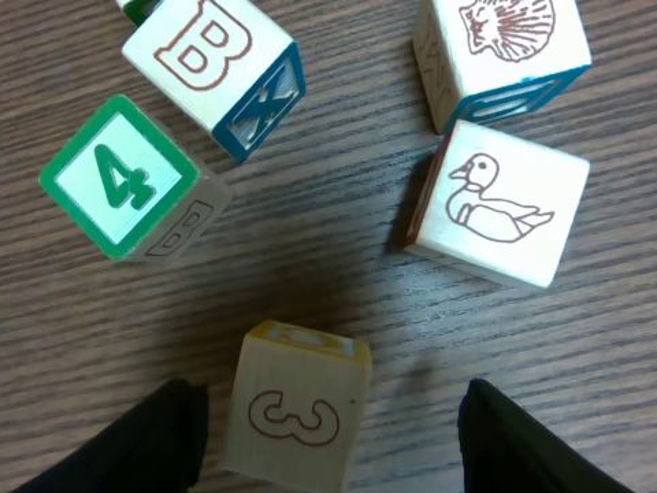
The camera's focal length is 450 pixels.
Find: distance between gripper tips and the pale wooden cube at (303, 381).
About 5 millimeters
